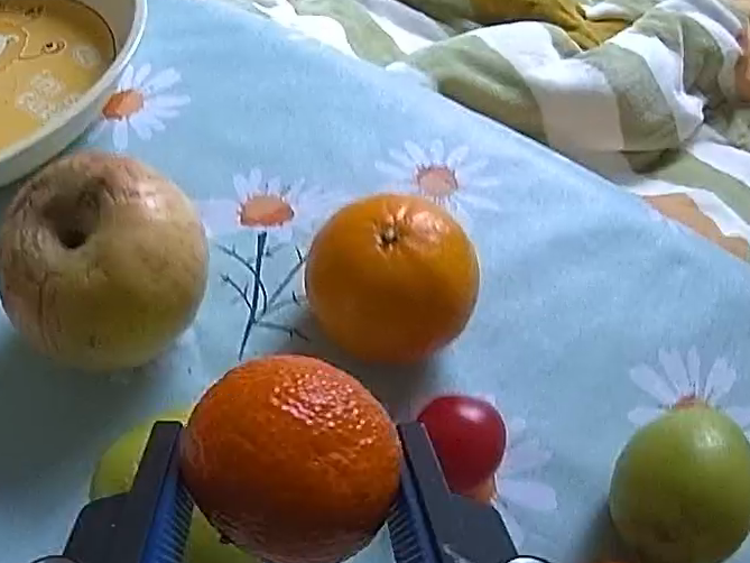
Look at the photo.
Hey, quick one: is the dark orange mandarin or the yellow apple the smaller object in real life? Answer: The dark orange mandarin
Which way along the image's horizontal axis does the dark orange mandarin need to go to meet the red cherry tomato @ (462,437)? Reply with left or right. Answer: Right
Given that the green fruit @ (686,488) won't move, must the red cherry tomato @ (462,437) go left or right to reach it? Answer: Right
